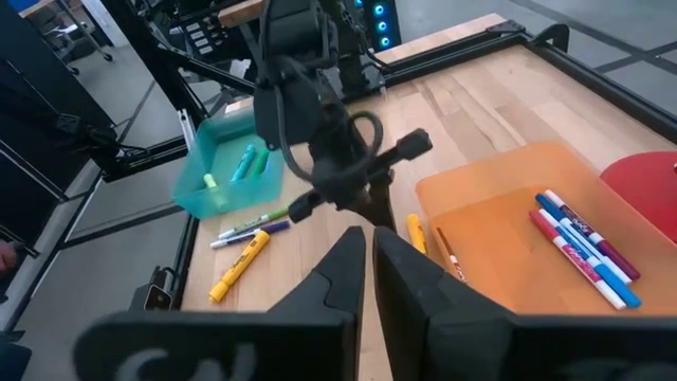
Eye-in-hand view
the surface at (159, 127) → the surface at (236, 40) length (meters): 1.44
the surface at (197, 182) → the surface at (147, 112) length (meters): 3.34
the surface at (90, 217) → the surface at (129, 193) length (meters): 0.30
less depth (the surface at (236, 40) vs the surface at (159, 127)): surface at (236, 40)
the surface at (129, 193) depth (meters): 2.52
the surface at (197, 182) depth from viewpoint (meters): 0.67
camera-to-surface at (492, 195) distance (meters): 0.47
